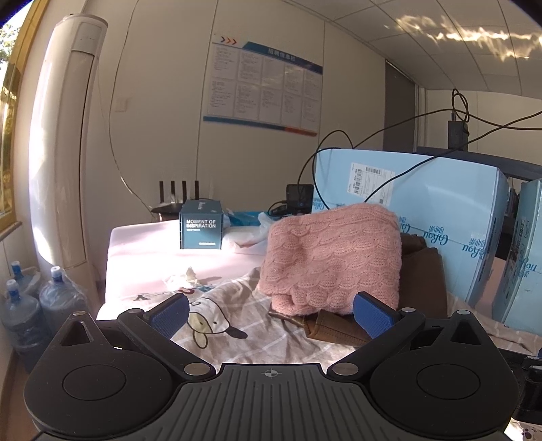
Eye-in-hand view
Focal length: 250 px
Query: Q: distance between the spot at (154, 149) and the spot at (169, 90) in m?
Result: ~0.46 m
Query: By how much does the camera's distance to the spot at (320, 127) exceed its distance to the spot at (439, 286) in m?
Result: It's 2.04 m deeper.
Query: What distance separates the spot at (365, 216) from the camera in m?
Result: About 0.32 m.
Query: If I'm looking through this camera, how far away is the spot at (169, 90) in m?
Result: Close to 1.50 m.
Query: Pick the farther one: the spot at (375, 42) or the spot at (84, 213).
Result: Probably the spot at (375, 42).
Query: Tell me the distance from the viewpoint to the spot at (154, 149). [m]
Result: Depth: 1.57 m.
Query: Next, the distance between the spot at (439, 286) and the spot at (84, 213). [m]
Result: They're about 1.51 m apart.
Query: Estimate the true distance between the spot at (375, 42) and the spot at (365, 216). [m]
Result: About 3.21 m.
